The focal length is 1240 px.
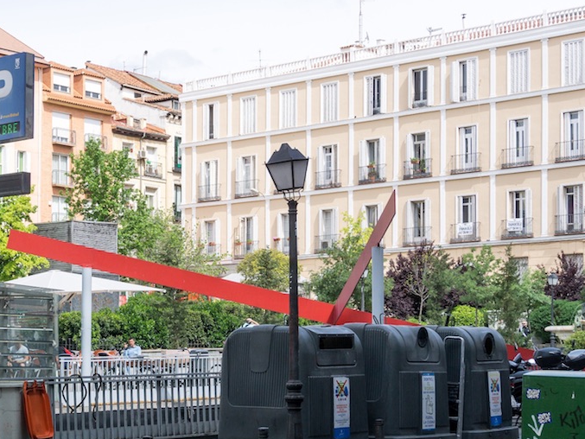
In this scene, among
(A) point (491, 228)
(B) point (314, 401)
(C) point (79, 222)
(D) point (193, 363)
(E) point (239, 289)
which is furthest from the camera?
(A) point (491, 228)

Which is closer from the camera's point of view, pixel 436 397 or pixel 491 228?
pixel 436 397

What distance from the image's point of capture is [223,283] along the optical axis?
777 inches

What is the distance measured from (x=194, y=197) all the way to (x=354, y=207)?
1153 cm

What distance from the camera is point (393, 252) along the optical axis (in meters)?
67.2

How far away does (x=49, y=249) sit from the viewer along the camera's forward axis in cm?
1841

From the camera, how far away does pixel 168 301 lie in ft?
132

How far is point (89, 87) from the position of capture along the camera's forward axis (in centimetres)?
7518

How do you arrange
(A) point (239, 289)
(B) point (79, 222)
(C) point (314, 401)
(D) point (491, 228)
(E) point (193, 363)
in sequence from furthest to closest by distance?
1. (D) point (491, 228)
2. (B) point (79, 222)
3. (E) point (193, 363)
4. (A) point (239, 289)
5. (C) point (314, 401)

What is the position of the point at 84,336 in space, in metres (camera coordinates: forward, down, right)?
(23.06, 2.20, -3.91)

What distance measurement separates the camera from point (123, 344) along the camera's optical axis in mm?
38096

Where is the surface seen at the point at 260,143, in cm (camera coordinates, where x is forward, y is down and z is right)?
(7183, -442, -185)

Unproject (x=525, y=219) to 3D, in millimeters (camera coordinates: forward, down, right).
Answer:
(63140, -13, 11669)

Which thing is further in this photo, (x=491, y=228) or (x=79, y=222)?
(x=491, y=228)

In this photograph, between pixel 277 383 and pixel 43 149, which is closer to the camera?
pixel 277 383

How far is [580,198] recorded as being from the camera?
61.6 m

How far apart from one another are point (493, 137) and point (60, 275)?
130 ft

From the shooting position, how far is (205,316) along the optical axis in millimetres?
42867

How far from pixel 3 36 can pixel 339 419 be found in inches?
2308

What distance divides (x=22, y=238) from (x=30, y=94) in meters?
5.46

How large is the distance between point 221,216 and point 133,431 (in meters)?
56.3

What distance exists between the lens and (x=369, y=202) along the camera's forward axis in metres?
67.8

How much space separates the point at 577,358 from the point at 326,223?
50032mm
